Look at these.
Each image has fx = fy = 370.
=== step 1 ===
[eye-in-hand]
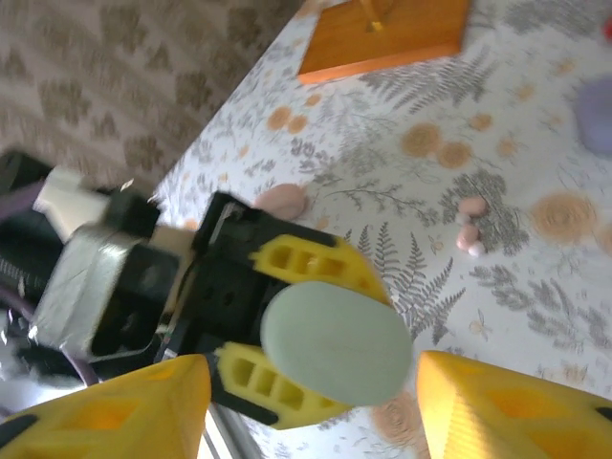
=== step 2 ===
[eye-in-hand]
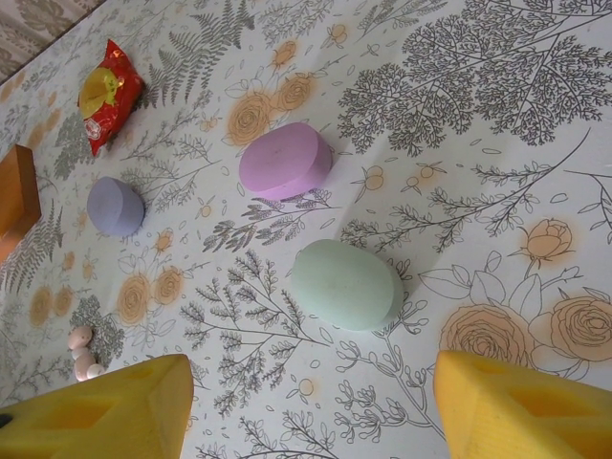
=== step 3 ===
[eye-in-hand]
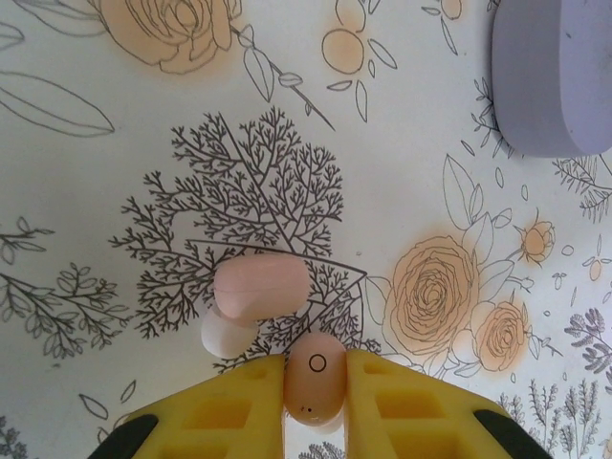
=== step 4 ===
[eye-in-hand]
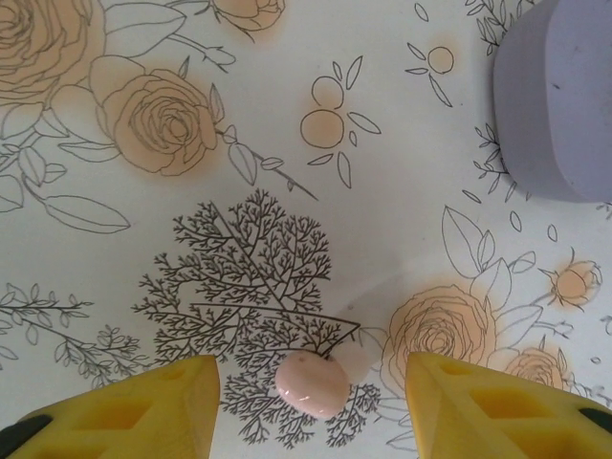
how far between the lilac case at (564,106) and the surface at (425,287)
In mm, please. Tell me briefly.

I'd say 62 millimeters.

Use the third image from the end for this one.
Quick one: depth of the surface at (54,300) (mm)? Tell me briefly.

Around 365 millimeters.

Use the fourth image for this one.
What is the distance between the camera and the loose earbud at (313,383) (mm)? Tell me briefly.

Approximately 103 millimeters.

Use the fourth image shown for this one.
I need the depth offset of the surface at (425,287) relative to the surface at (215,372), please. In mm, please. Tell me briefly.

26 millimeters, approximately.

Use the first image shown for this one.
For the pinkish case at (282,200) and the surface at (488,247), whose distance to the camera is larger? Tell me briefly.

The pinkish case at (282,200), I'd say.

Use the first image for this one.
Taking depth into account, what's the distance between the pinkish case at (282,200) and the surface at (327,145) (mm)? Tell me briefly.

About 97 millimeters, straight-line.

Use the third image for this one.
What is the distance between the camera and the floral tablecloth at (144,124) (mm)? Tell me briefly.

The depth is 76 millimeters.

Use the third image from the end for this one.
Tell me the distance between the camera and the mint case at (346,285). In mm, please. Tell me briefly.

Around 183 millimeters.

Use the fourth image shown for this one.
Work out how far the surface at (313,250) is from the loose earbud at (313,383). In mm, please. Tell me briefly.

Estimated: 37 millimeters.

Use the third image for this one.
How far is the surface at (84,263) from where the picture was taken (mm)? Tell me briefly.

Maybe 74 millimeters.

